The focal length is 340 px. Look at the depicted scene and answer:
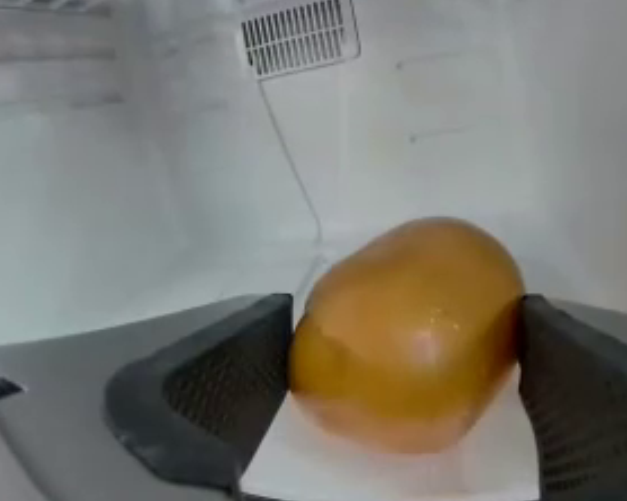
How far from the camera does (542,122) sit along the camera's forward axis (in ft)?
0.58

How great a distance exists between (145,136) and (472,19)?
308 millimetres

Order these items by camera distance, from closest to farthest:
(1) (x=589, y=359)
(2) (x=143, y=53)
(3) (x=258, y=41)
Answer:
(1) (x=589, y=359) → (3) (x=258, y=41) → (2) (x=143, y=53)

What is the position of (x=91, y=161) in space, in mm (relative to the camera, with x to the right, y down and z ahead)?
(-189, -61, 273)

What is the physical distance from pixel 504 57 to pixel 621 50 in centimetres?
14.0

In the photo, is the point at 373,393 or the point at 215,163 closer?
the point at 373,393

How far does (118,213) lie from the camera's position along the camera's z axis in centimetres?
29.7

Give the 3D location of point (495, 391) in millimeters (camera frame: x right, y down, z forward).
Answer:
(50, 45, 95)

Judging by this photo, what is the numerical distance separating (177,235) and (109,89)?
0.15 m

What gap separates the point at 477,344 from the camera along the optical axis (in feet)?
0.29

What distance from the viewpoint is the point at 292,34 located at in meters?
0.23

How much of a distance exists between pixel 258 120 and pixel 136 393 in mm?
257

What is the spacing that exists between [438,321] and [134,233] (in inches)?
11.64

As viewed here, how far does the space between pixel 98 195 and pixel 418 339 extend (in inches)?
11.37

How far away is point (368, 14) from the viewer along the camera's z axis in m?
0.21

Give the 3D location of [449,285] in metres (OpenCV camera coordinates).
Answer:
(0.035, 0.011, 0.089)

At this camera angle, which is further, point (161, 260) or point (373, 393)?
point (161, 260)

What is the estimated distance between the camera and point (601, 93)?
94 mm

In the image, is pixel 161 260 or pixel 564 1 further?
pixel 161 260

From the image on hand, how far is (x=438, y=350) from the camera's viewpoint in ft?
0.28

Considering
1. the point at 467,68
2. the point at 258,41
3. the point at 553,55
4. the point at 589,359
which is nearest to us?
the point at 589,359

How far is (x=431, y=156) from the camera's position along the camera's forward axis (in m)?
0.24

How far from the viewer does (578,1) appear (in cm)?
8.5
